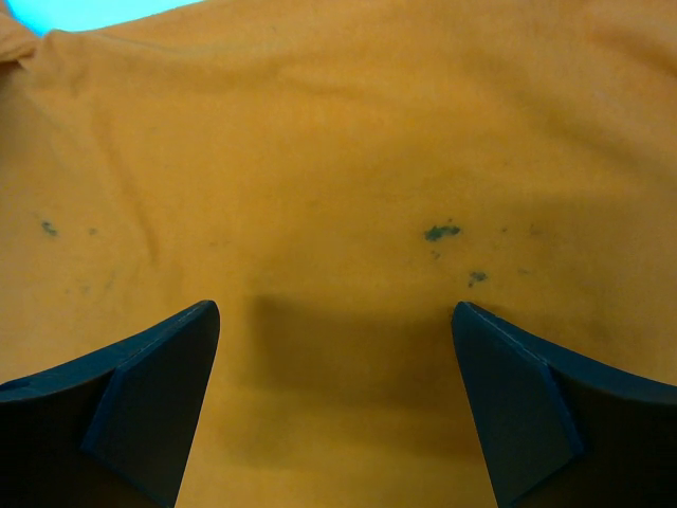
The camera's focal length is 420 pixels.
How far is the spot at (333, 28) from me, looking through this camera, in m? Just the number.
0.17

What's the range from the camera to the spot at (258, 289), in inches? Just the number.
7

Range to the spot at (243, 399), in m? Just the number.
0.17

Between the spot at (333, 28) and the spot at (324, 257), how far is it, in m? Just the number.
0.09

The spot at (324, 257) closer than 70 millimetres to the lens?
No

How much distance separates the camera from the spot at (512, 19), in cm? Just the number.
15

